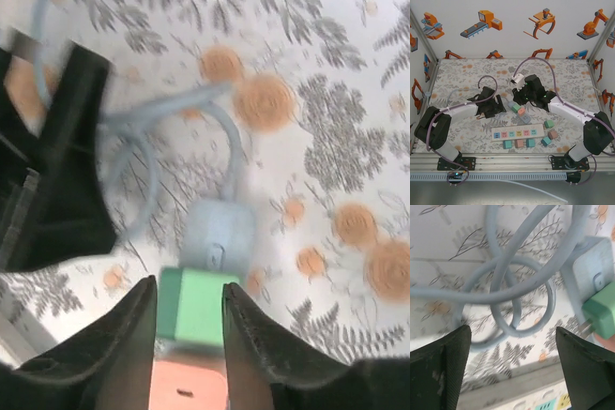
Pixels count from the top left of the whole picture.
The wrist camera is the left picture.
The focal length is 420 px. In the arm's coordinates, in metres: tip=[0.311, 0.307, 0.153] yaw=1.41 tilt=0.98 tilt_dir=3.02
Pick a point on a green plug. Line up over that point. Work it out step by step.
Green plug: pixel (192, 307)
Going straight down, the gripper lands at: (201, 288)
Offset right in the picture ≈ -0.005 m
Offset up in the picture ≈ -0.011 m
Picture right, in the arm's axes = (cos(yaw), sin(yaw)) = (cos(1.41), sin(1.41)) = (0.160, 0.987)
Picture up, in the arm's axes = (-sin(yaw), cos(yaw)) = (-0.987, 0.160)
Move = offset right × picture right + offset up × picture up = -0.005 × (0.160, 0.987) + (-0.011) × (-0.987, 0.160) = (0.010, -0.007) m
Goal = tip + move = (0.311, 0.307) + (0.010, -0.007) = (0.321, 0.300) m
Length of the move = √(0.010² + (-0.007)²) = 0.012 m
Lined up to begin with (within 0.02 m)? 0.012 < 0.02, so yes
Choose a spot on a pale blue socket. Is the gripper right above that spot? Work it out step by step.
Pale blue socket: pixel (218, 236)
Going straight down, the gripper lands at: (201, 288)
Offset right in the picture ≈ 0.009 m
Offset up in the picture ≈ 0.032 m
Picture right, in the arm's axes = (cos(yaw), sin(yaw)) = (cos(1.41), sin(1.41)) = (0.160, 0.987)
Picture up, in the arm's axes = (-sin(yaw), cos(yaw)) = (-0.987, 0.160)
Move = offset right × picture right + offset up × picture up = 0.009 × (0.160, 0.987) + 0.032 × (-0.987, 0.160) = (-0.030, 0.014) m
Goal = tip + move = (0.311, 0.307) + (-0.030, 0.014) = (0.281, 0.321) m
Length of the move = √((-0.030)² + 0.014²) = 0.033 m
Lined up (within 0.02 m)? 0.033 ≥ 0.02, so no
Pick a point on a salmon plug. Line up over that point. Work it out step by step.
Salmon plug: pixel (186, 382)
Going straight down, the gripper lands at: (201, 288)
Offset right in the picture ≈ -0.006 m
Offset up in the picture ≈ -0.048 m
Picture right, in the arm's axes = (cos(yaw), sin(yaw)) = (cos(1.41), sin(1.41)) = (0.160, 0.987)
Picture up, in the arm's axes = (-sin(yaw), cos(yaw)) = (-0.987, 0.160)
Move = offset right × picture right + offset up × picture up = -0.006 × (0.160, 0.987) + (-0.048) × (-0.987, 0.160) = (0.046, -0.014) m
Goal = tip + move = (0.311, 0.307) + (0.046, -0.014) = (0.357, 0.293) m
Length of the move = √(0.046² + (-0.014)²) = 0.048 m
Lined up to begin with (within 0.02 m)? 0.048 ≥ 0.02, so no
